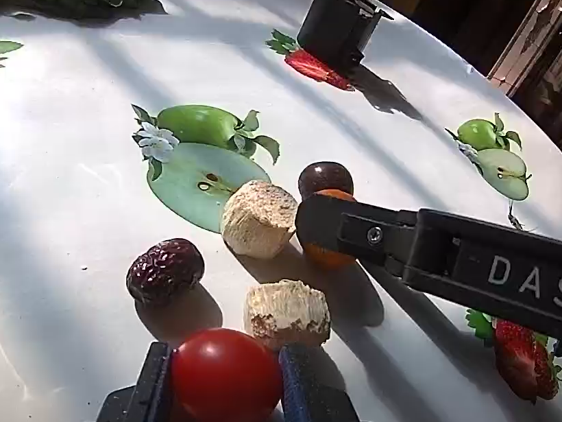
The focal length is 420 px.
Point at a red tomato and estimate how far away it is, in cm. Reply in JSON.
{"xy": [227, 380], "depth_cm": 10.6}
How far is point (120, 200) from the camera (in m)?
0.17
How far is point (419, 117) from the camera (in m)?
0.32
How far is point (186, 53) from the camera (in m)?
0.26
